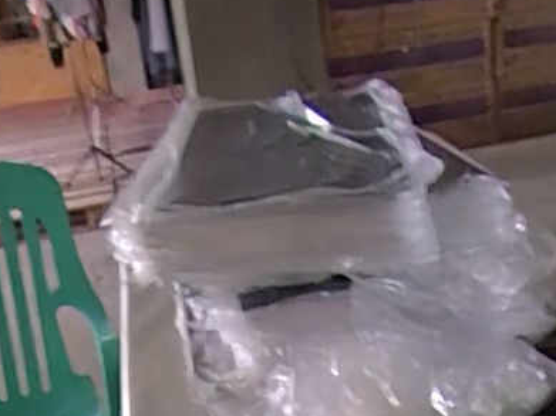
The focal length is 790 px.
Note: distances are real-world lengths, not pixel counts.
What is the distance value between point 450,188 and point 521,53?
3.893 feet

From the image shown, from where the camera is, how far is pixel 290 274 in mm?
801

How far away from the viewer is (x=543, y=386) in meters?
0.662

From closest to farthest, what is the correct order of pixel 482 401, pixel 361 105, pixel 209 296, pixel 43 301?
pixel 482 401
pixel 209 296
pixel 361 105
pixel 43 301

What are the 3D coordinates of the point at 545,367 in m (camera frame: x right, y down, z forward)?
(0.226, 0.134, 0.667)

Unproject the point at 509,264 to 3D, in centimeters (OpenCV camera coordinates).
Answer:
(21.7, 5.3, 73.9)

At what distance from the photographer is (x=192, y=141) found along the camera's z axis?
1.006 metres

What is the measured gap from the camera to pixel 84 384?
2.097 metres

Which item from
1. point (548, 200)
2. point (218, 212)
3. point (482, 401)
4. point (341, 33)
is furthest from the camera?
point (341, 33)

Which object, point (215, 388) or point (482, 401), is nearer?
point (482, 401)

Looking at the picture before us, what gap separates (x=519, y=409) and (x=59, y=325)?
6.151 ft

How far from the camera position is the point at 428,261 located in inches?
29.53

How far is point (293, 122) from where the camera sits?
1.081 metres

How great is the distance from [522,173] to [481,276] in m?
0.800

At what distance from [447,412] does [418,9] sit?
4.293 ft

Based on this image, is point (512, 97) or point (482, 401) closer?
point (482, 401)

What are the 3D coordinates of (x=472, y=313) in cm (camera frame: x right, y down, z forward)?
(18.8, 10.2, 76.5)

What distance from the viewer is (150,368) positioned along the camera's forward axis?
1.159 meters

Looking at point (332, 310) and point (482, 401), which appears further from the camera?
point (332, 310)

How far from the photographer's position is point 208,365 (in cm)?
89.7

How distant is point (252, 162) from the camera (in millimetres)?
934

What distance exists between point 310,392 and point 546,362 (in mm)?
207

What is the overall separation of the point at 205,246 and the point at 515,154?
0.985 meters
